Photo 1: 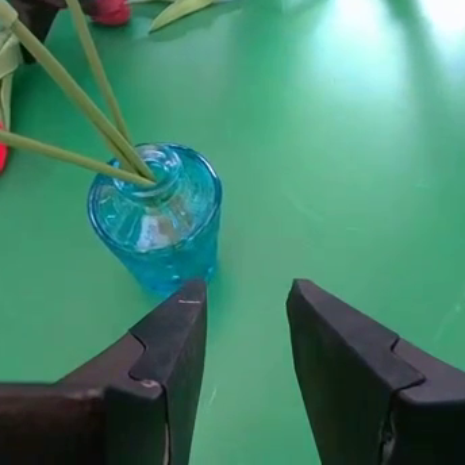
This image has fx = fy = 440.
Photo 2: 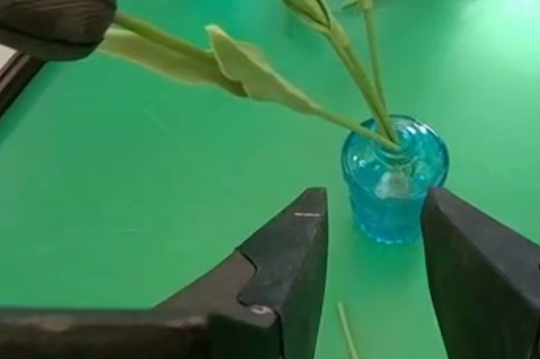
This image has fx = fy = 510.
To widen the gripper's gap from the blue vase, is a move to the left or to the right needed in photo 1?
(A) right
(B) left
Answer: A
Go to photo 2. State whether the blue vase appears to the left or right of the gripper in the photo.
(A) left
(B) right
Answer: B
